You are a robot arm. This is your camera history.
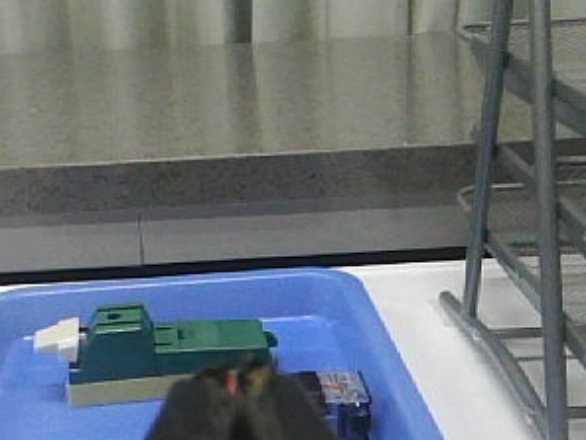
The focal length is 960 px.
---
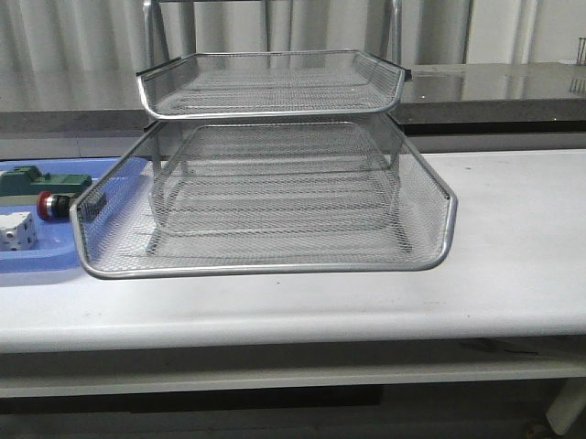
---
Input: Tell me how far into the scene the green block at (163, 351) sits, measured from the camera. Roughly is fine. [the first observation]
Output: 56 cm
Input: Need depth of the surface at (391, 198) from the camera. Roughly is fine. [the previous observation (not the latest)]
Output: 76 cm
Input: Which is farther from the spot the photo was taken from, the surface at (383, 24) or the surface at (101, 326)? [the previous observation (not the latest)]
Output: The surface at (383, 24)
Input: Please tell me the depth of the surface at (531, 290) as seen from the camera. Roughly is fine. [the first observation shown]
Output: 53 cm
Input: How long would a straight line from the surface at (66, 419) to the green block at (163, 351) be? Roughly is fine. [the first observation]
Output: 7 cm
